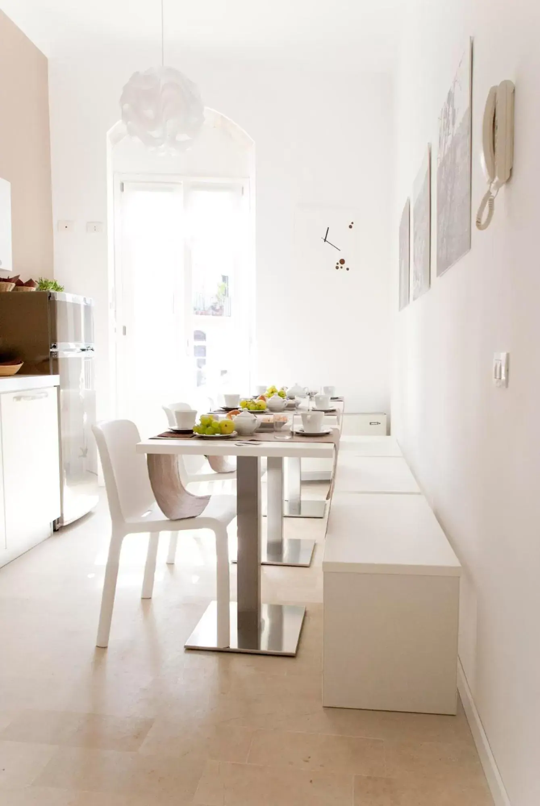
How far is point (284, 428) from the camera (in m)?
2.502
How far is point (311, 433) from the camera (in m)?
2.344
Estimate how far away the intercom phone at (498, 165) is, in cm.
147.9
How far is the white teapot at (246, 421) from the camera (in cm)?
234.6
